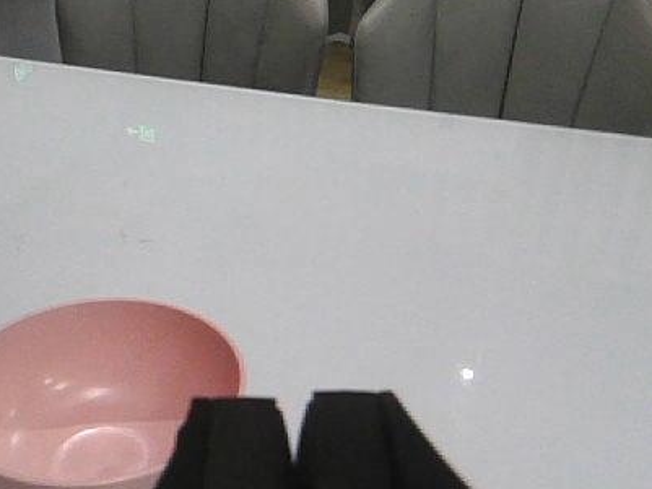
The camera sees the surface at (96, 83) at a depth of 935 millimetres.
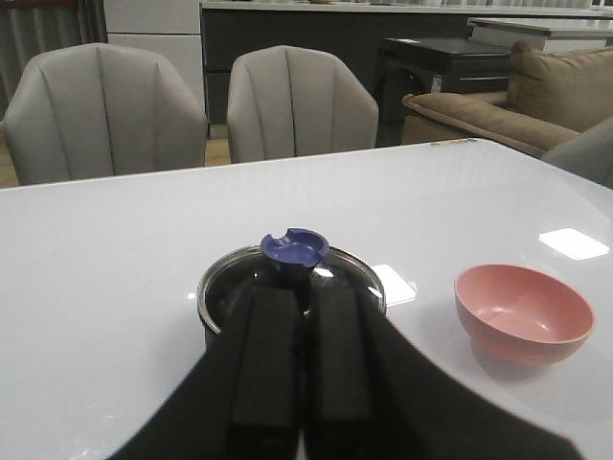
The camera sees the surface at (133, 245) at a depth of 663 millimetres.
